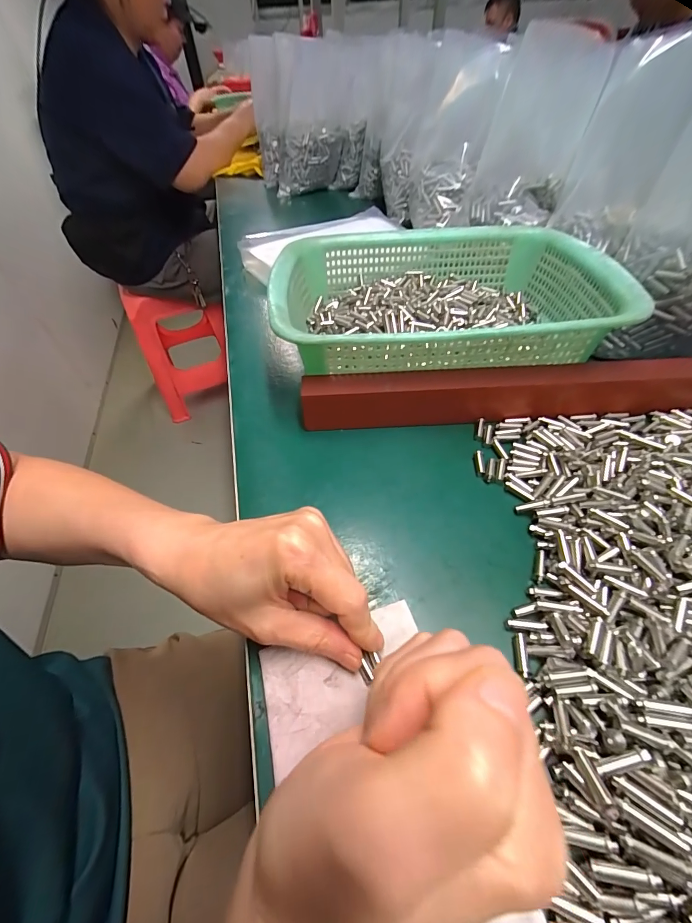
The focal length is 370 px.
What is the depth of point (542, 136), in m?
0.37
